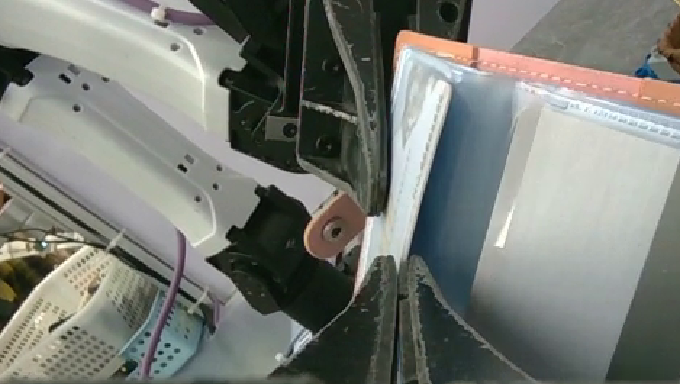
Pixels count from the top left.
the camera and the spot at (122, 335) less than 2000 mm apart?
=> yes
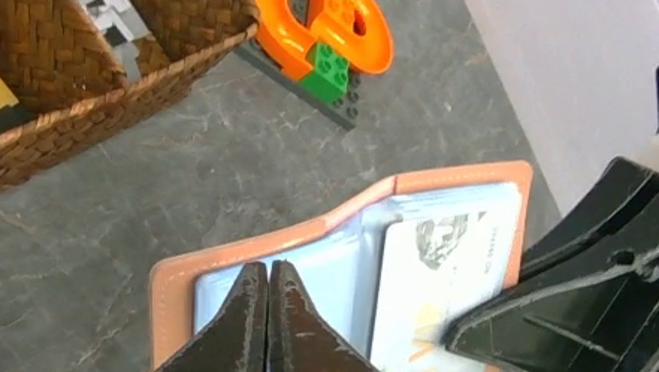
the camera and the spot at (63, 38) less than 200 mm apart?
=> no
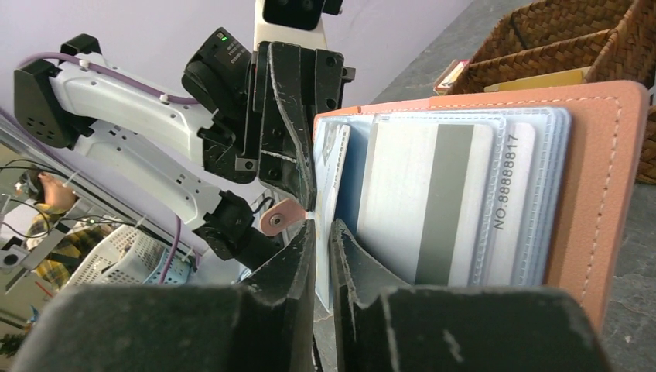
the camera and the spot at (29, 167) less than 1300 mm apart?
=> yes
